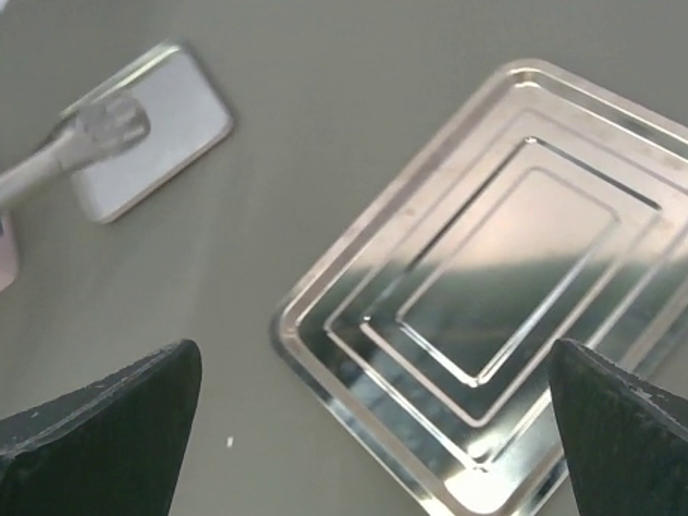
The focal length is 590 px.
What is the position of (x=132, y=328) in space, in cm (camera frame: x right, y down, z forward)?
(-19.7, 6.6, 56.2)

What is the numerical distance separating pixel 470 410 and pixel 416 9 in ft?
1.359

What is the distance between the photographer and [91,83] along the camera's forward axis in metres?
0.747

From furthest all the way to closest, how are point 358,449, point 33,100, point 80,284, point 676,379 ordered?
point 33,100
point 80,284
point 358,449
point 676,379

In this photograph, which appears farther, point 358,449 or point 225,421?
point 225,421

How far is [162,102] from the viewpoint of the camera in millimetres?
684

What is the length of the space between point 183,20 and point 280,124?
24.4 centimetres

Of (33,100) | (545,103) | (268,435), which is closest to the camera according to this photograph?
(268,435)

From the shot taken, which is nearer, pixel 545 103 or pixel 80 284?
pixel 545 103

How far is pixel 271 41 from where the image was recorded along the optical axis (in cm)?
66.5

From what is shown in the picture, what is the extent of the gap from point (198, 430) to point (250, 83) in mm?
368

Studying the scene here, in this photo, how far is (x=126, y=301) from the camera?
57.9 cm

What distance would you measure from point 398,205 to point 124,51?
0.452 meters

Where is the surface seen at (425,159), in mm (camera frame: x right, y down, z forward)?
(72, -87, 516)

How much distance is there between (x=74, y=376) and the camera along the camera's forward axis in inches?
22.16

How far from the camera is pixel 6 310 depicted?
632 mm

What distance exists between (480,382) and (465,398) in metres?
0.016

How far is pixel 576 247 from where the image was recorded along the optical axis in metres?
0.441

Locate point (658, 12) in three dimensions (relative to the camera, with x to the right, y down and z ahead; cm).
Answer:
(28.1, -21.9, 50.4)

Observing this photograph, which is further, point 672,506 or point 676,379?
point 676,379

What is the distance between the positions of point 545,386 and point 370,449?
5.31 inches

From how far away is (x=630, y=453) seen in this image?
0.098 meters

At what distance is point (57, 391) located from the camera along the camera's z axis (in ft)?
1.848
